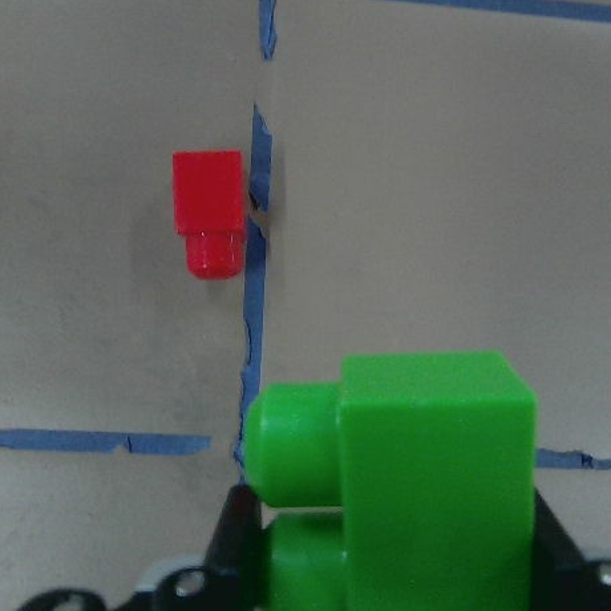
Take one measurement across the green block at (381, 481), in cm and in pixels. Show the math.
Physical span ~ 5.9 cm
Edge pixels: (249, 481), (531, 481)
Apparent span = 531 - 249 = 282 px
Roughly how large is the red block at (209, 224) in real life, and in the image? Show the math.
Physical span ~ 5.8 cm
Edge pixels: (208, 152), (211, 278)
Apparent span = sqrt((211 - 208)**2 + (278 - 152)**2) = 126 px
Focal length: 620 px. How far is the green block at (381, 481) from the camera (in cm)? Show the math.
Depth = focal length * physical span / apparent span = 620 * 5.9 / 282 = 13.0 cm
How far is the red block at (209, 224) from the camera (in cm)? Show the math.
Depth = focal length * physical span / apparent span = 620 * 5.8 / 126 = 28.5 cm
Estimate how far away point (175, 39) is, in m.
0.316
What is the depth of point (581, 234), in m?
0.330
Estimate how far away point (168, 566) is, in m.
0.304
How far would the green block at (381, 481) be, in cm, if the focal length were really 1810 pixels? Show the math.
Depth = focal length * physical span / apparent span = 1810 * 5.9 / 282 = 37.9 cm
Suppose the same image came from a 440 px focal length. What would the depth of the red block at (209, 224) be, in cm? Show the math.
Depth = focal length * physical span / apparent span = 440 * 5.8 / 126 = 20.3 cm
